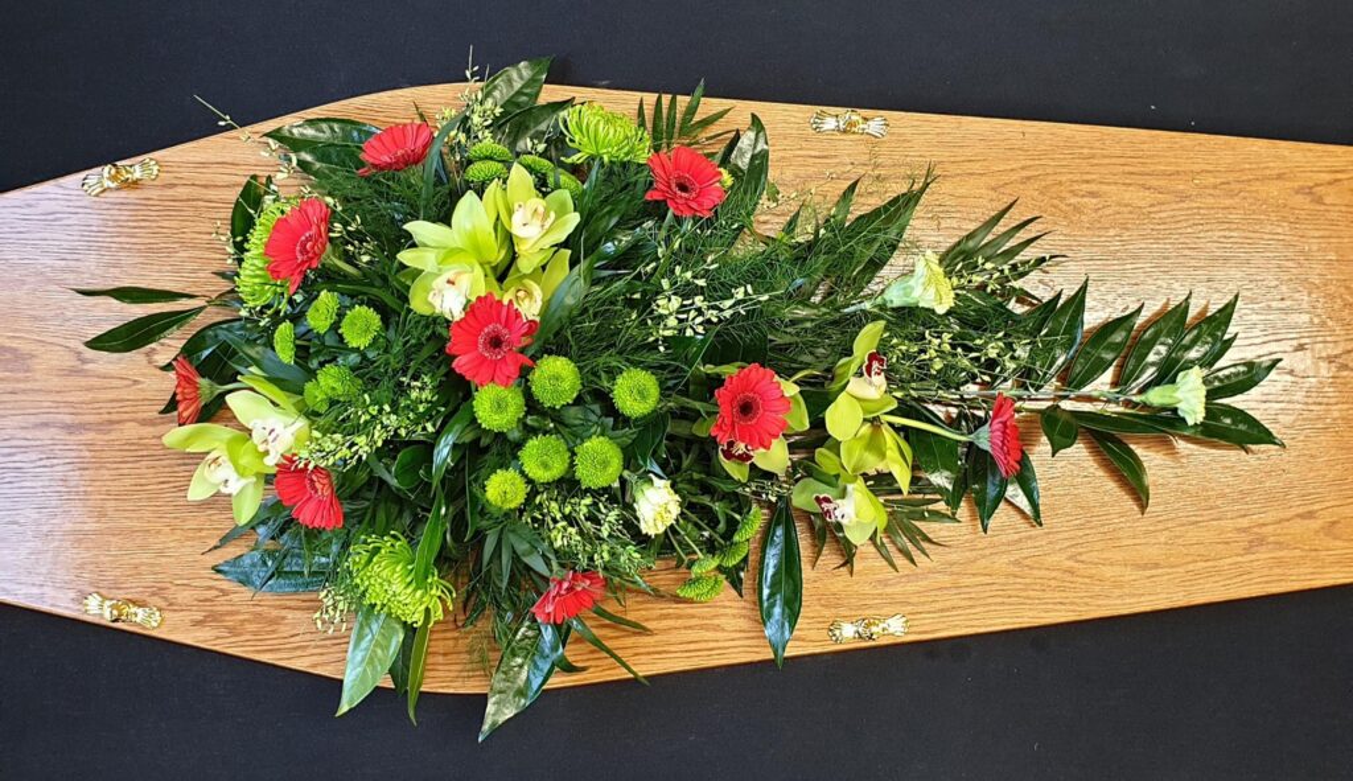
the dark green leaf @ 781,579 max extent (mm):
173
camera-to-red gerbera daisy @ 297,241 distance (mm):
1068
Distance (the floral arrangement @ 624,377, the red gerbera daisy @ 297,241) (mm):
296
